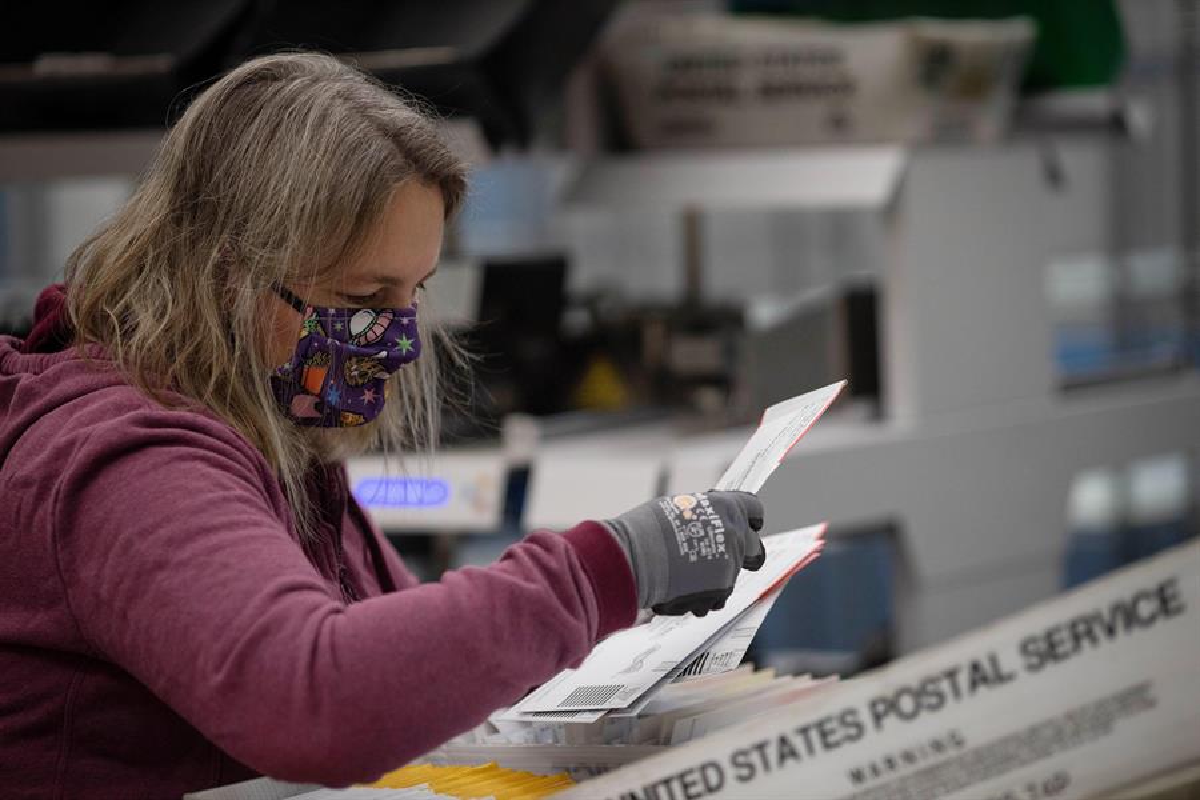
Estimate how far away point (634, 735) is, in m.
3.82
